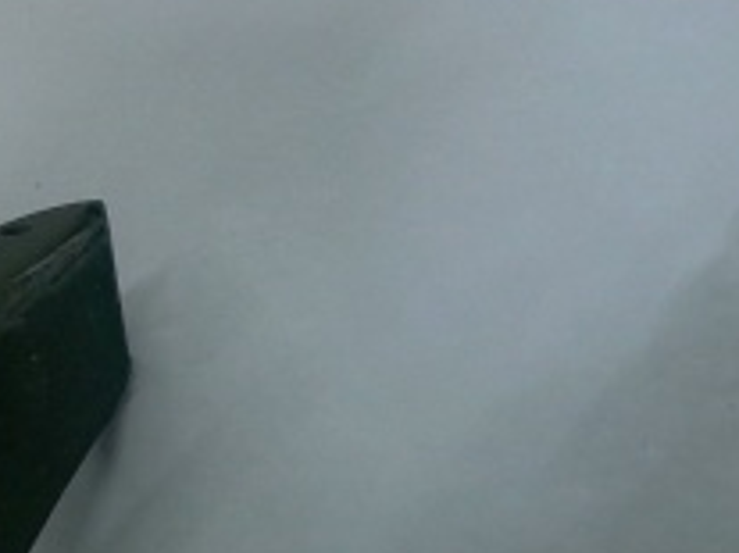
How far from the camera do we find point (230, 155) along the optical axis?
0.113 meters

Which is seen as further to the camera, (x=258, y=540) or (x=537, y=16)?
(x=537, y=16)

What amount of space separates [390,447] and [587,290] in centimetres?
3.4

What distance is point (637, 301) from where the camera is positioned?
4.06 inches

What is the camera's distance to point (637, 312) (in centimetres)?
10.3

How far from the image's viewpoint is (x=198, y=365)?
10.2 centimetres

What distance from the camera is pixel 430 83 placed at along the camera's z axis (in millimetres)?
117

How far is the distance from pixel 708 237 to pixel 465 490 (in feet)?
0.162

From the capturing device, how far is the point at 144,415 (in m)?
0.099

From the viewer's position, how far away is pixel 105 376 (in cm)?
9.1

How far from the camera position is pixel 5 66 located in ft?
0.394

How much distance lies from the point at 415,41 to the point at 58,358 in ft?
0.239

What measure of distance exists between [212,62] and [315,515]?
0.226ft

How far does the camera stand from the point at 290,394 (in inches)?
3.93

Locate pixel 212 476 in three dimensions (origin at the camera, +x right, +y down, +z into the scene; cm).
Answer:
(-1.9, 2.4, 9.6)

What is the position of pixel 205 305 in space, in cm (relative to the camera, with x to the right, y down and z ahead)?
(-2.2, 0.4, 10.5)

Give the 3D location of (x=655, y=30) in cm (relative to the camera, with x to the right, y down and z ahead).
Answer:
(4.6, -4.0, 12.1)

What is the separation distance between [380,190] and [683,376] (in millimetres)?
48
